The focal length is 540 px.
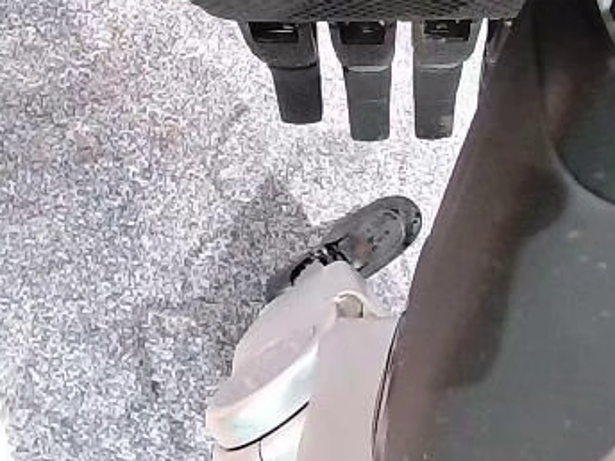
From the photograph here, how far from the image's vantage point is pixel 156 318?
574 mm

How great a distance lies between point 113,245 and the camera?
57.4 centimetres

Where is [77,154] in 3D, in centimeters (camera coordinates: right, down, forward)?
(-22.4, -7.7, 57.6)

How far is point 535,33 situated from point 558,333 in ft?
0.113

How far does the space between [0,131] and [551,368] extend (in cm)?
61.6

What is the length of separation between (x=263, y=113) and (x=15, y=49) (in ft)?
0.811

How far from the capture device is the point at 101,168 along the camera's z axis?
22.66 inches

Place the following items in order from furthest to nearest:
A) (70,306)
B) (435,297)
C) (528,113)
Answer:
(70,306) → (435,297) → (528,113)

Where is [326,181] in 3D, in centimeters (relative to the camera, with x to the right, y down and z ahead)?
(2.0, -5.2, 57.7)

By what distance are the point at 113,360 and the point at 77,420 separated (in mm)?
62

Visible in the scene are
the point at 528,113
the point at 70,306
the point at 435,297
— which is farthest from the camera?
the point at 70,306

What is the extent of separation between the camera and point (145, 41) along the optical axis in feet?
1.894

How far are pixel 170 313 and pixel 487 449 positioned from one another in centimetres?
52.0

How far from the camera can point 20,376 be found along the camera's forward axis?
570 mm

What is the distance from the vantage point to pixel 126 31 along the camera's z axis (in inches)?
22.73

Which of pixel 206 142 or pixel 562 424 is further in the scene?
pixel 206 142

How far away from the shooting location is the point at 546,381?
67 mm

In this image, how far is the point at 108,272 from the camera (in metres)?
0.574

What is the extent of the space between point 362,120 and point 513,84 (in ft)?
0.490

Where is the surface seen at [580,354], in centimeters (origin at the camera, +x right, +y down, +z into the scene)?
(3.3, 1.5, 6.2)

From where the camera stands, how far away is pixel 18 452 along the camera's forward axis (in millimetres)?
574
